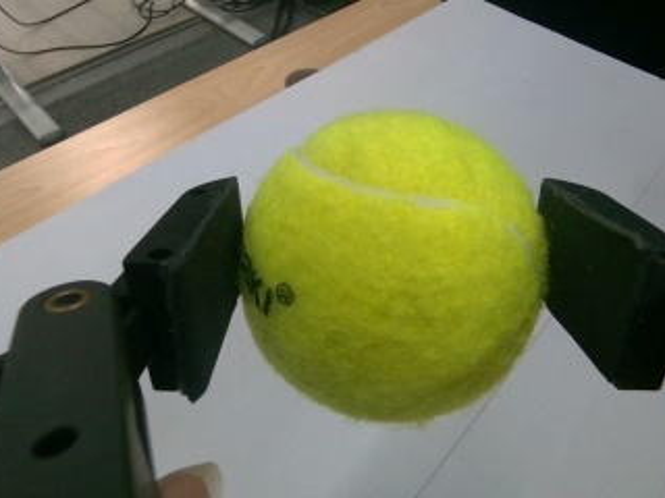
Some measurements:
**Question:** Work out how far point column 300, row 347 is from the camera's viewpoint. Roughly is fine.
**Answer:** ~3 inches

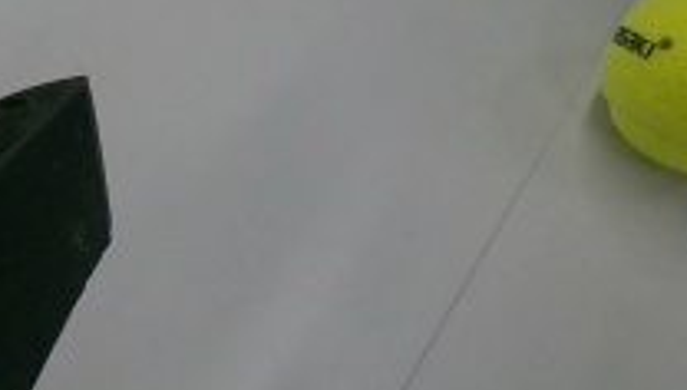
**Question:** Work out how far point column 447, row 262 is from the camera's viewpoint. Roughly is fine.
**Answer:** ~9 inches

